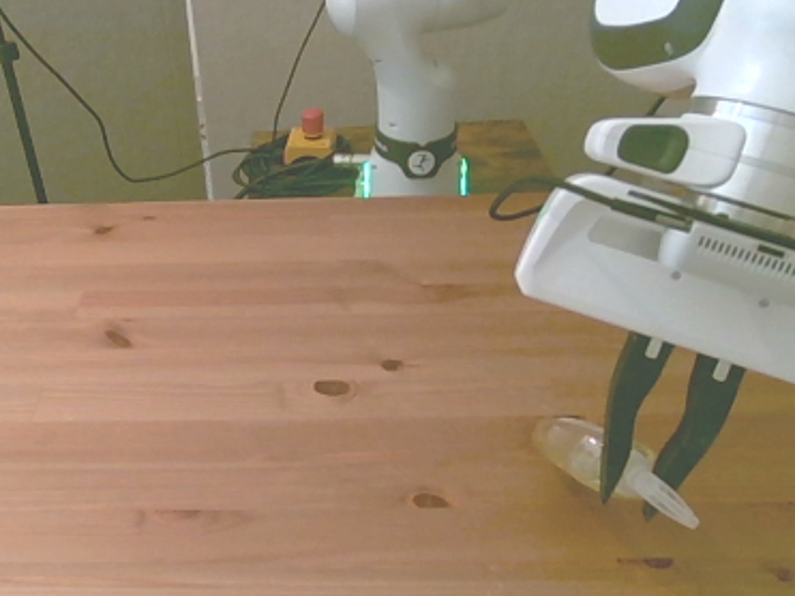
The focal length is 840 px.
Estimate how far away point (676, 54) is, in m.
0.45
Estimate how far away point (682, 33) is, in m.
0.44
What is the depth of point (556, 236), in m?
0.45
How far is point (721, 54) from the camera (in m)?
0.43
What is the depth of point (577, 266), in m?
0.45
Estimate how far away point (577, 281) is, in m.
0.45
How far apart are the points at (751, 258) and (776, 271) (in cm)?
1.4
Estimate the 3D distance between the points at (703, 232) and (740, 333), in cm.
5.5
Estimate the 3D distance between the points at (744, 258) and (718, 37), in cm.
11.4
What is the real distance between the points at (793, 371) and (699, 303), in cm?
5.7
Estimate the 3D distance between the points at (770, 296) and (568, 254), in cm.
10.0
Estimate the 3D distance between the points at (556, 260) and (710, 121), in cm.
10.1
